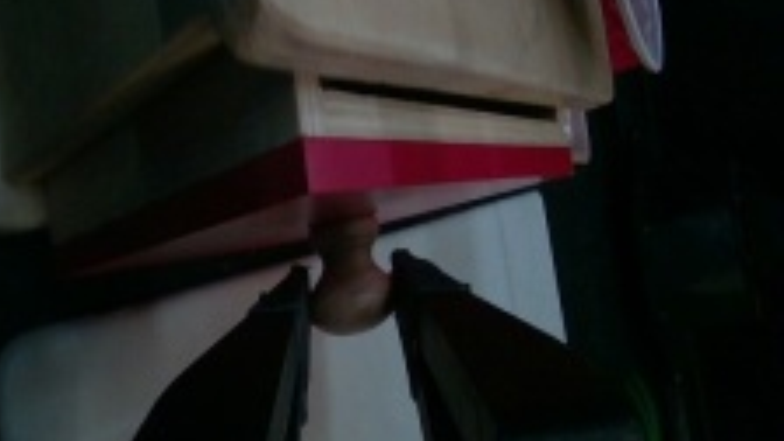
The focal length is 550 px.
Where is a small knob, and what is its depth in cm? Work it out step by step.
Location: (351, 295)
Endpoints: (320, 276), (390, 276)
Apparent size = 390 - 320 = 70 px
Actual size: about 1.7 cm
Depth = focal length * actual size / apparent size = 550 * 1.7 / 70 = 13.4 cm
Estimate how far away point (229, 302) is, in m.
0.154
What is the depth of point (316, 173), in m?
0.084
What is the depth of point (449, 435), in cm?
11.5
